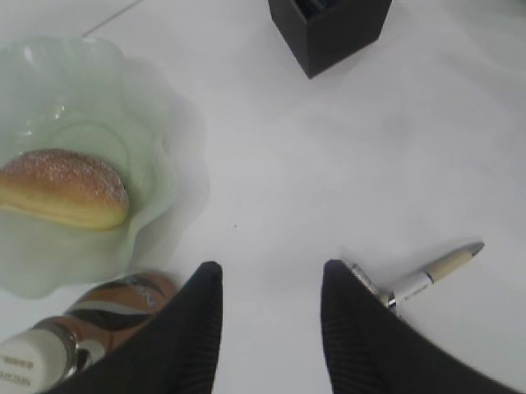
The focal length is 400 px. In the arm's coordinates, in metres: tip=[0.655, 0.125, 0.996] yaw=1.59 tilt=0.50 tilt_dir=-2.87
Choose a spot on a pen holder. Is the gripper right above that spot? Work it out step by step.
Pen holder: at (322, 30)
Going straight down, the gripper lands at: (303, 250)
Error right in the picture ≈ 0.017 m
Error up in the picture ≈ 0.157 m
Picture right, in the arm's axes = (cos(yaw), sin(yaw)) = (cos(1.59), sin(1.59)) = (-0.019, 1.000)
Picture up, in the arm's axes = (-sin(yaw), cos(yaw)) = (-1.000, -0.019)
Move = error right * picture right + error up * picture up = 0.017 * (-0.019, 1.000) + 0.157 * (-1.000, -0.019) = (-0.157, 0.014) m
Target = tip + move = (0.655, 0.125) + (-0.157, 0.014) = (0.498, 0.139) m
Length of the move = sqrt((-0.157)^2 + 0.014^2) = 0.158 m
Lined up (within 0.02 m)? 0.158 >= 0.02, so no
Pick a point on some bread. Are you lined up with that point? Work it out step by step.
Bread: at (57, 185)
Going straight down, the gripper lands at: (303, 250)
Error right in the picture ≈ -0.185 m
Error up in the picture ≈ 0.052 m
Picture right, in the arm's axes = (cos(yaw), sin(yaw)) = (cos(1.59), sin(1.59)) = (-0.019, 1.000)
Picture up, in the arm's axes = (-sin(yaw), cos(yaw)) = (-1.000, -0.019)
Move = error right * picture right + error up * picture up = -0.185 * (-0.019, 1.000) + 0.052 * (-1.000, -0.019) = (-0.048, -0.186) m
Target = tip + move = (0.655, 0.125) + (-0.048, -0.186) = (0.607, -0.061) m
Length of the move = sqrt((-0.048)^2 + (-0.186)^2) = 0.192 m
Lined up (within 0.02 m)? 0.192 >= 0.02, so no
